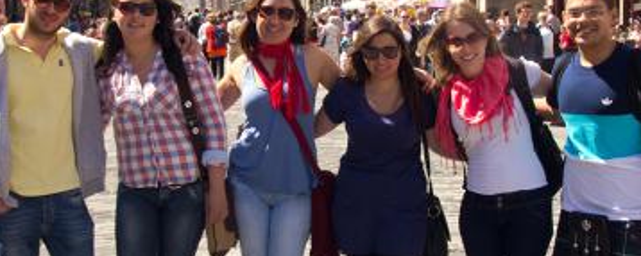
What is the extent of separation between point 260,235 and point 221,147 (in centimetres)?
41

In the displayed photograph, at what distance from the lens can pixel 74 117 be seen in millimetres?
3963

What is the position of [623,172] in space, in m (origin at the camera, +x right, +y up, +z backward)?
(1.10, -0.16, -3.78)

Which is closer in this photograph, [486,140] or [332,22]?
[486,140]

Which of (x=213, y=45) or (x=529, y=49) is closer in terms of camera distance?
(x=529, y=49)

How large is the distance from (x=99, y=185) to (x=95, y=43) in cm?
57

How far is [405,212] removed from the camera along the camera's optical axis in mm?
4104

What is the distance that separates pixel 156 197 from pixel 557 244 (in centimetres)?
157

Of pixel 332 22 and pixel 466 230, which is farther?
pixel 332 22

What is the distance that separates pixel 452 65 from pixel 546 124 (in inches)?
24.7

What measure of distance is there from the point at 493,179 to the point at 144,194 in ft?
4.48

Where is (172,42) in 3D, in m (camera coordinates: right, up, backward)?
(-0.58, 0.34, -4.07)

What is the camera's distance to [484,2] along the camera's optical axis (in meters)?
43.3

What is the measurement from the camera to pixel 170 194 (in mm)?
4040

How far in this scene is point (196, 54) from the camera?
4109 mm

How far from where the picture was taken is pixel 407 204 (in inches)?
162

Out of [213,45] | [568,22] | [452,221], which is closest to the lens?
[568,22]

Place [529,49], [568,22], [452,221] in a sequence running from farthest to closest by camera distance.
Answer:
[529,49] → [452,221] → [568,22]

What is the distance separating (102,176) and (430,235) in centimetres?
133

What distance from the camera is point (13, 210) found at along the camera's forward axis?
391 cm

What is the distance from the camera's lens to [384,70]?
13.4 ft

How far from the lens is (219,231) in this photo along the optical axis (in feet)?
13.8

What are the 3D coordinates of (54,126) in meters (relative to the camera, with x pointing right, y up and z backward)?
(-1.01, 0.01, -3.92)
